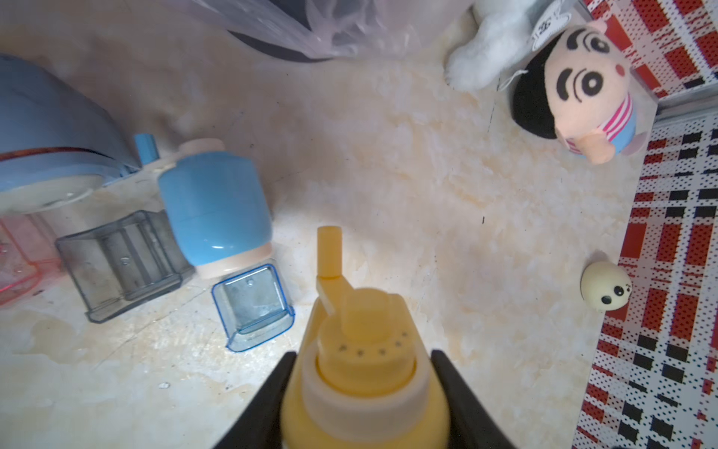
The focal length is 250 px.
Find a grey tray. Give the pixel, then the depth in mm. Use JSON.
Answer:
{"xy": [124, 260], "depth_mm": 200}

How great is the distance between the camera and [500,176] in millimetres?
340

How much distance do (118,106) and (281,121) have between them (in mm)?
122

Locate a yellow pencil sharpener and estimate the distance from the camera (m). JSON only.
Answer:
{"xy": [361, 373], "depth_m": 0.059}

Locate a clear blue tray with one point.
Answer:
(253, 307)

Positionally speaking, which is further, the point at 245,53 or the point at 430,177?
the point at 430,177

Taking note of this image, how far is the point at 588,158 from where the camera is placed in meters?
0.33

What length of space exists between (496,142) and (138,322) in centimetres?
42.2

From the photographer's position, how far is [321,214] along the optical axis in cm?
25.6

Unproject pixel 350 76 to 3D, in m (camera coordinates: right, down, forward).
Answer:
(-0.013, -0.141, 0.263)

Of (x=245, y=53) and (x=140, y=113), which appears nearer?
(x=140, y=113)

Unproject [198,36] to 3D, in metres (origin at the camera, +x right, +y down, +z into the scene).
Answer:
(-0.140, -0.148, 0.215)

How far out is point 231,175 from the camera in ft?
0.50

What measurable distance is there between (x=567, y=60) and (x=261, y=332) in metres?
0.42

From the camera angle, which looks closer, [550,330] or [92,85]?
[92,85]

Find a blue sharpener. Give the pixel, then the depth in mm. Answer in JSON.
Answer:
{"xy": [214, 206], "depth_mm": 149}

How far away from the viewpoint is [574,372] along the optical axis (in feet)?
1.33

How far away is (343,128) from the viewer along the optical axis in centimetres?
26.2

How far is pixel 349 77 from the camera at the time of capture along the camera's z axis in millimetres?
263

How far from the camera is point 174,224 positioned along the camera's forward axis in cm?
15.4
